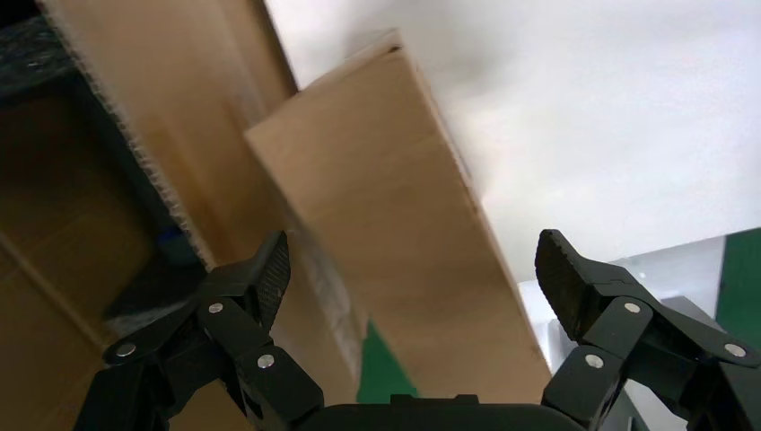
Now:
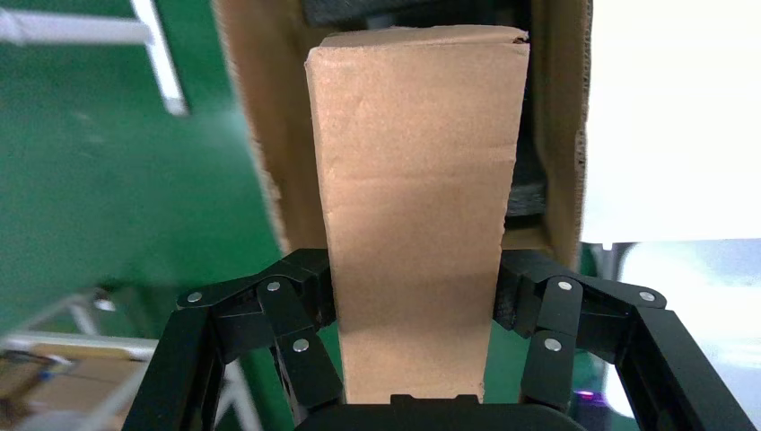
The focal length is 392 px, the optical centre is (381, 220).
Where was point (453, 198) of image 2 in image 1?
moved
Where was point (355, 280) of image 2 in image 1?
moved
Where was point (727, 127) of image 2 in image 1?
[525, 158]
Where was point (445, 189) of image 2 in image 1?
moved
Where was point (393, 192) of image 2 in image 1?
moved
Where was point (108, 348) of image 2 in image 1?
out of view
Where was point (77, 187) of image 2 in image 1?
out of view
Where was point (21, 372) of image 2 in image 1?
out of view
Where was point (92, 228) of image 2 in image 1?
out of view
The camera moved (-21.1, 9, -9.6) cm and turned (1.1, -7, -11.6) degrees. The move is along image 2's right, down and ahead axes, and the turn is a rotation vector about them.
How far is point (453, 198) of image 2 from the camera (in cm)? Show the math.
Match in image 1: it moved, so can't triangulate
Depth by eye ≈ 11.7 cm
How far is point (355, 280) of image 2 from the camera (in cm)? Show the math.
Match in image 1: it moved, so can't triangulate
Depth by eye ≈ 13.1 cm
